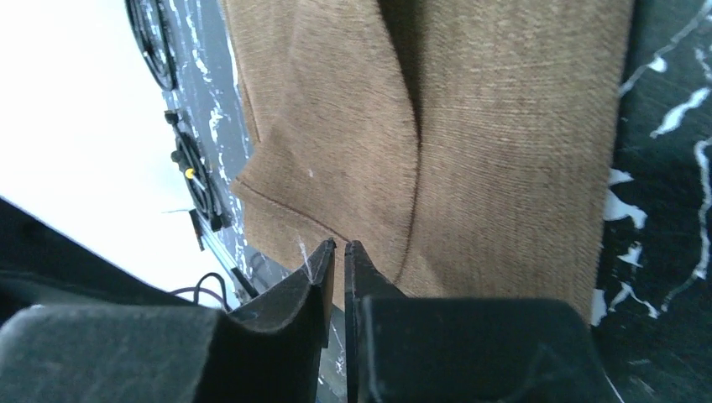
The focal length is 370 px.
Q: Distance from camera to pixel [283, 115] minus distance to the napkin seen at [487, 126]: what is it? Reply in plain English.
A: Along the optical axis, pixel [283, 115] is offset behind the napkin seen at [487, 126] by 10.0 cm.
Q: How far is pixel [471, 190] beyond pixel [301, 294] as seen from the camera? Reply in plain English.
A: In this image, pixel [471, 190] is behind pixel [301, 294] by roughly 2.9 cm.
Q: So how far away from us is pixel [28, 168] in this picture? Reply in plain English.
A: Pixel [28, 168] sits 50.1 cm from the camera.
